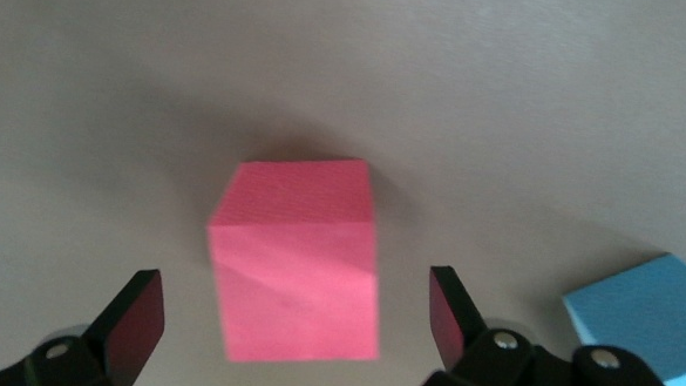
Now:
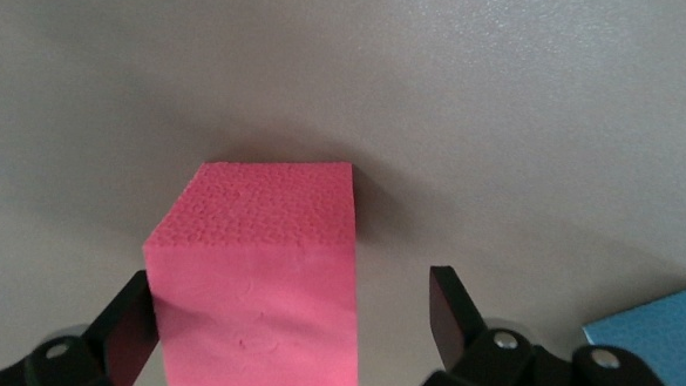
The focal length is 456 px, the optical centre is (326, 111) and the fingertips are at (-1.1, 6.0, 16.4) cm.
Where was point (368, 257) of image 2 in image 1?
[380, 240]
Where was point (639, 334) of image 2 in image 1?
[610, 300]
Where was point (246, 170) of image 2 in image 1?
[280, 168]
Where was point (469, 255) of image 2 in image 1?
[465, 236]
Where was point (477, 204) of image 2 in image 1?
[470, 193]
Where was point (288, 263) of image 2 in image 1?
[321, 237]
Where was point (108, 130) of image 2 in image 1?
[162, 137]
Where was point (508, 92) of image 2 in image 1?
[492, 97]
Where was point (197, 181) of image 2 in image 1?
[240, 177]
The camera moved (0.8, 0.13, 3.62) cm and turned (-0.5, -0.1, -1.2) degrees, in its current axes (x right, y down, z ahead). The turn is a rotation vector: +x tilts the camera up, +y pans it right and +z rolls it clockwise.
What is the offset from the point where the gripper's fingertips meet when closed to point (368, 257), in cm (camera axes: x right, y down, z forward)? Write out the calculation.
In image 1: (380, 240)
Lens distortion: small
Without the rotation = (380, 240) rotated by (0.5, 0.1, 1.2) degrees = (378, 237)
Parallax in y = 237 - 257 = -20 px
Pixels from centre = 237 - 111 = 126 px
Depth = (focal length * move down - pixels from centre * move ahead) / parallax = (456 * 0.13 - 126 * 3.62) / (-20) = (59.28 - 456.12) / (-20) = -396.84 / (-20) = 19.8 cm
Right of the camera = (x - centre x) * depth / focal length = (368 - 326) * 19.8 / 456 = 1.8 cm
Down from the camera = (y - centre y) * depth / focal length = (257 - 111) * 19.8 / 456 = 6.3 cm
Offset = (right, down, depth) - fingertips = (1.8, 6.3, 19.8) - (-1.1, 6.0, 16.4) = (2.9, 0.3, 3.4) cm
Would the fingertips close on that exact spot? no
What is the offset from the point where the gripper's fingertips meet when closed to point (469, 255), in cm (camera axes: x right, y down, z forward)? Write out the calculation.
In image 1: (465, 236)
Lens distortion: small
Without the rotation = (465, 236) rotated by (0.5, 0.1, 1.2) degrees = (463, 235)
Parallax in y = 235 - 255 = -20 px
Pixels from centre = 235 - 111 = 124 px
Depth = (focal length * move down - pixels from centre * move ahead) / parallax = (456 * 0.13 - 124 * 3.62) / (-20) = (59.28 - 448.88) / (-20) = -389.6 / (-20) = 19.5 cm
Right of the camera = (x - centre x) * depth / focal length = (469 - 326) * 19.5 / 456 = 6.1 cm
Down from the camera = (y - centre y) * depth / focal length = (255 - 111) * 19.5 / 456 = 6.2 cm
Offset = (right, down, depth) - fingertips = (6.1, 6.2, 19.5) - (-1.1, 6.0, 16.4) = (7.2, 0.2, 3.1) cm
Would the fingertips close on that exact spot? no
